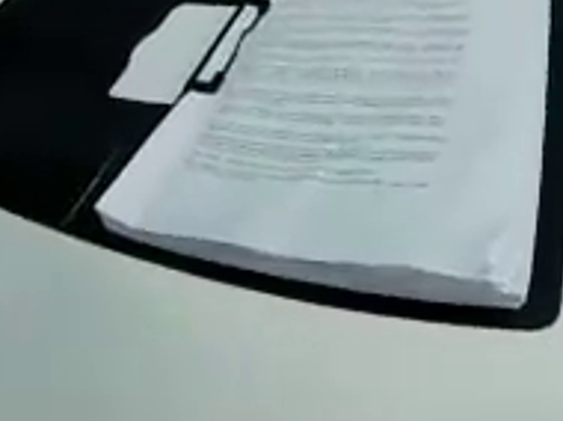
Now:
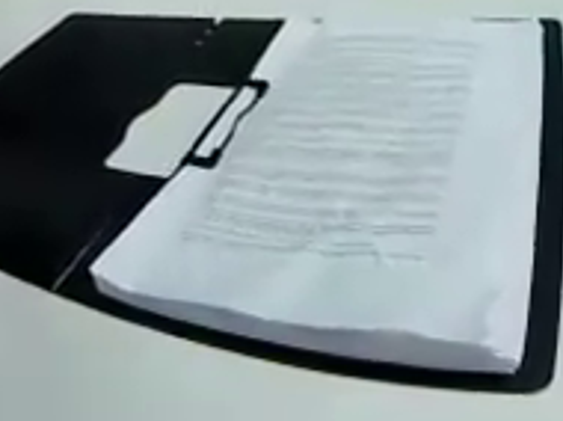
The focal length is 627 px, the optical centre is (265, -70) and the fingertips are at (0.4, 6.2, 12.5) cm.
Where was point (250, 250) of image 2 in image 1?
[253, 179]
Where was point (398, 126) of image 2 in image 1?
[400, 43]
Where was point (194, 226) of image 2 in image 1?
[197, 156]
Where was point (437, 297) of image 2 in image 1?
[441, 228]
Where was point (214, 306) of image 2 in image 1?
[219, 241]
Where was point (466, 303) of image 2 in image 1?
[471, 236]
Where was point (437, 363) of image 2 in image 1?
[442, 297]
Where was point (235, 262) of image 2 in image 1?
[239, 192]
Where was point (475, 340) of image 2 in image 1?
[480, 275]
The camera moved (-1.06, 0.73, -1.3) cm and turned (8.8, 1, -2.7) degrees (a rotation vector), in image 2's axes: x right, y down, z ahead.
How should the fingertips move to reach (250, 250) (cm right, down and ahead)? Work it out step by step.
Same point in image 1: (253, 179)
Lens distortion: too large to triangulate
Depth ~ 28.9 cm
Right of the camera ~ -0.8 cm
Down from the camera ~ 16.2 cm
From the fingertips = (right, down, depth) - fingertips = (-0.8, 16.2, 28.9) - (0.4, 6.2, 12.5) = (-1.2, 10.0, 16.4) cm
Would the fingertips close on that exact spot? no
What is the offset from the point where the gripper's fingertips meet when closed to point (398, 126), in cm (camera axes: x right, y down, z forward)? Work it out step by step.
Same point in image 1: (400, 43)
Lens distortion: too large to triangulate
Depth ~ 36.6 cm
Right of the camera ~ 8.2 cm
Down from the camera ~ 12.0 cm
From the fingertips = (right, down, depth) - fingertips = (8.2, 12.0, 36.6) - (0.4, 6.2, 12.5) = (7.8, 5.8, 24.1) cm
Would the fingertips close on that exact spot? no
